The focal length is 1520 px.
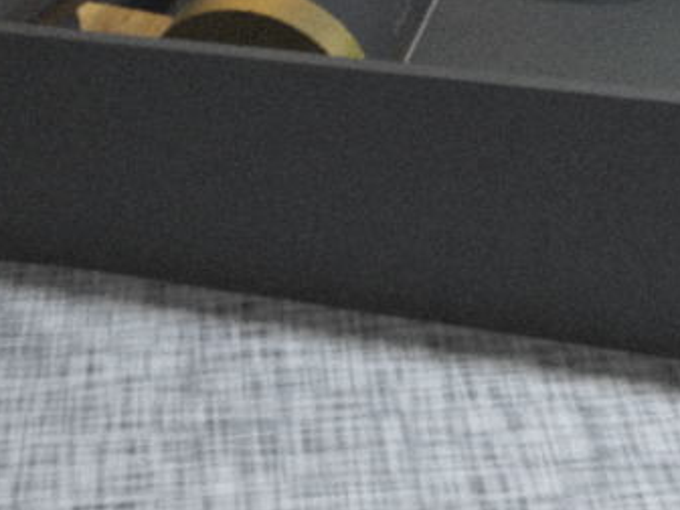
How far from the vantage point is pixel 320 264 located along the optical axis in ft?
1.334

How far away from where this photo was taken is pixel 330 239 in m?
0.401

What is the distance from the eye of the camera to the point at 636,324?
39.0cm

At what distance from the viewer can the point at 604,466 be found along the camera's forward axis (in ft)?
1.196

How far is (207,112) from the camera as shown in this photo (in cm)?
38.8

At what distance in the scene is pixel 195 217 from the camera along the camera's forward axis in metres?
0.409

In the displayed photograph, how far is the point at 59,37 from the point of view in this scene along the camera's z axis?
38.6cm

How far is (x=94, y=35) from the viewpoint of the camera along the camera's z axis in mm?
387
